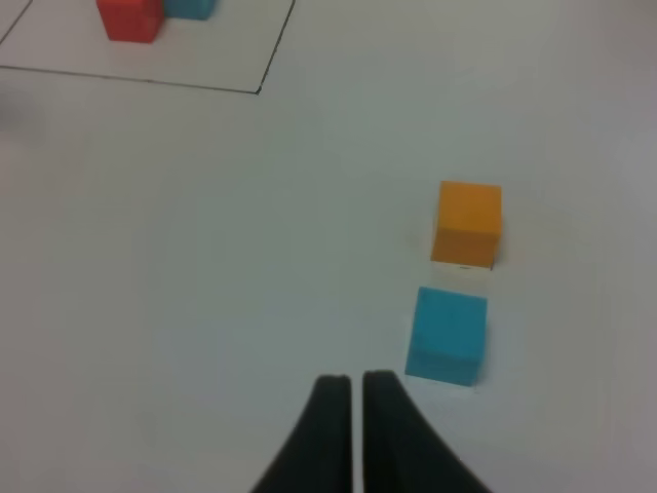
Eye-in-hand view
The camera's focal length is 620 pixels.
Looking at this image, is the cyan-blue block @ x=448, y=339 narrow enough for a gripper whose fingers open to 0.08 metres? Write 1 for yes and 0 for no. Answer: 1
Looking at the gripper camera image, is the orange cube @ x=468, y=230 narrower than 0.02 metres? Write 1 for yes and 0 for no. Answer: 0
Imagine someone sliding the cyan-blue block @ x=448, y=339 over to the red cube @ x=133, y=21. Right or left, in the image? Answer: Left.
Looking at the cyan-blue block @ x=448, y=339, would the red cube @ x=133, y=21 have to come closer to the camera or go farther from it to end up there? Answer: Closer.
